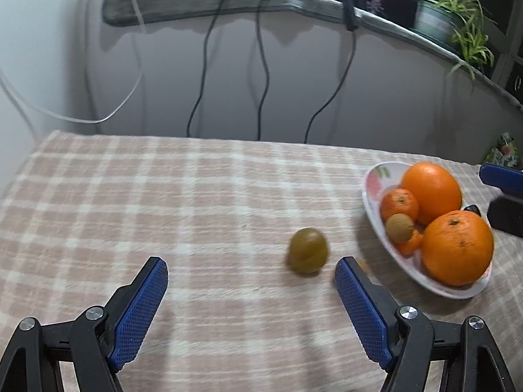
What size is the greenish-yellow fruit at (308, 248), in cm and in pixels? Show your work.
Physical size: about 3.8 cm
Opposite edges: (302, 276), (314, 228)
Apparent size = sqrt((314 - 302)^2 + (276 - 228)^2) = 49 px
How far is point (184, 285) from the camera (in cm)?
17.1
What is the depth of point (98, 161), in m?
0.248
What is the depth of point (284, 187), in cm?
26.3
